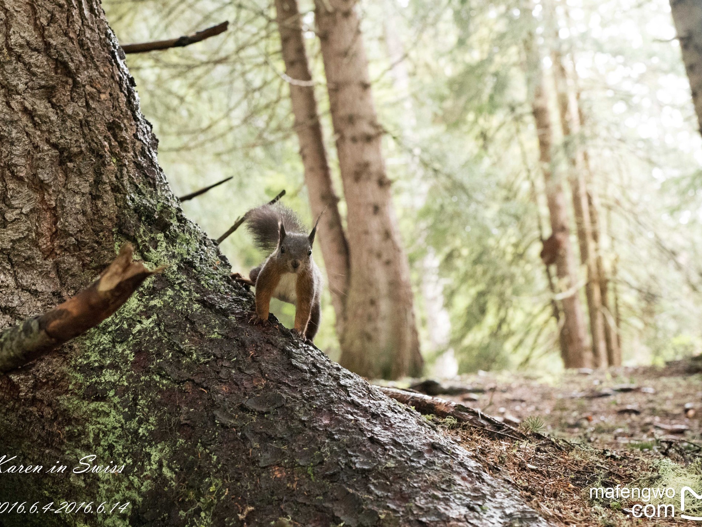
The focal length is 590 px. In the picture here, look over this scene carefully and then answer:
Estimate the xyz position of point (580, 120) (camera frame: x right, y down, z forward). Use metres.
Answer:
(3.38, -2.11, 8.66)

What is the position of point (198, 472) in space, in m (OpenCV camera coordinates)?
(-0.44, 0.61, 1.70)

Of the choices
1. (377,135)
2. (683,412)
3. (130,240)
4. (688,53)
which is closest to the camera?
(130,240)

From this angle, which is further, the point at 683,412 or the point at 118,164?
the point at 683,412

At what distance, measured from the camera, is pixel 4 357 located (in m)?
1.44

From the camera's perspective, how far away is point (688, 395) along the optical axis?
4523 mm

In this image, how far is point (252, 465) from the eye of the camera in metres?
1.69

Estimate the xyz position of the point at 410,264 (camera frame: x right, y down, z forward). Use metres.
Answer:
(1.09, 0.02, 10.68)

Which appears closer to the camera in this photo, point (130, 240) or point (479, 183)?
point (130, 240)

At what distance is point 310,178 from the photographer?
7.04 meters

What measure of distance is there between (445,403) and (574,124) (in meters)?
7.30

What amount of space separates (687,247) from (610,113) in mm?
2283

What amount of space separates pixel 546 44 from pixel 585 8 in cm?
130

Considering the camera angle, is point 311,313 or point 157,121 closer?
point 311,313

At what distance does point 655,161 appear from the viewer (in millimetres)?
8645

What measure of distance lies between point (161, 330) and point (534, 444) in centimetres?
146

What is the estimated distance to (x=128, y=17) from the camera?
333 inches

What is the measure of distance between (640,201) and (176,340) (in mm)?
8694

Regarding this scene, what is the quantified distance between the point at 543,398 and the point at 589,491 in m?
2.94

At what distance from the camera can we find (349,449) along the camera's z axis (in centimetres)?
172

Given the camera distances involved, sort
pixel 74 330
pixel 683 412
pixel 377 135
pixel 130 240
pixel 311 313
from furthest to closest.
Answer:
pixel 377 135
pixel 683 412
pixel 311 313
pixel 130 240
pixel 74 330

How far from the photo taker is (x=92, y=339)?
6.44 feet

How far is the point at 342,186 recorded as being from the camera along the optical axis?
7.18 metres
